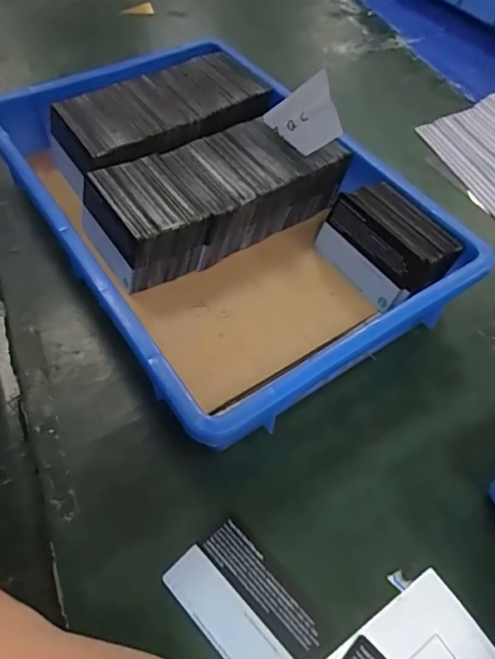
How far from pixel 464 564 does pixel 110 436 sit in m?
0.225

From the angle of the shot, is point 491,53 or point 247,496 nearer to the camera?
point 247,496

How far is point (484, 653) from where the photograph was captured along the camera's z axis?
0.258 meters

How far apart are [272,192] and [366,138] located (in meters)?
0.247

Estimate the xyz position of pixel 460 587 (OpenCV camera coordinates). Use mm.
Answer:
(119, 144, 276)

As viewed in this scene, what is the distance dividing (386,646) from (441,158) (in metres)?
0.428

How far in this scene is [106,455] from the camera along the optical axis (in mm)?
308

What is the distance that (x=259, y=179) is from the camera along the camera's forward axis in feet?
1.219

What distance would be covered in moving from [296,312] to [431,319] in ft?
0.313

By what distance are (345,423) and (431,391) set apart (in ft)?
0.213

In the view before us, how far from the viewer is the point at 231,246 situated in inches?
15.06

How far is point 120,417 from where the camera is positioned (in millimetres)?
322

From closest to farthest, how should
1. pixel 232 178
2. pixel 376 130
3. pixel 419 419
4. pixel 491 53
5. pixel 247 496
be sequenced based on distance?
pixel 247 496, pixel 419 419, pixel 232 178, pixel 376 130, pixel 491 53

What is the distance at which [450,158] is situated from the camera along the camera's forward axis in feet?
1.610

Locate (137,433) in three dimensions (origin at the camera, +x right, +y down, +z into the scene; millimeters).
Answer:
(-71, 67, 317)

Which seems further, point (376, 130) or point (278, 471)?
point (376, 130)

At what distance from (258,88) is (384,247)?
0.197 metres

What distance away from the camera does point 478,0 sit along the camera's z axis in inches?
25.46

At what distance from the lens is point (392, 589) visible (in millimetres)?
273

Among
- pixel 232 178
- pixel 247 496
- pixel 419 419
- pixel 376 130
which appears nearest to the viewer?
pixel 247 496

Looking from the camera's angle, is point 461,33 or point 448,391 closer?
point 448,391

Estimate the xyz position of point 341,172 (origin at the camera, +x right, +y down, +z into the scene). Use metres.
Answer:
(0.077, -0.128, 0.401)

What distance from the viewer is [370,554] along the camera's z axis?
28.2 cm
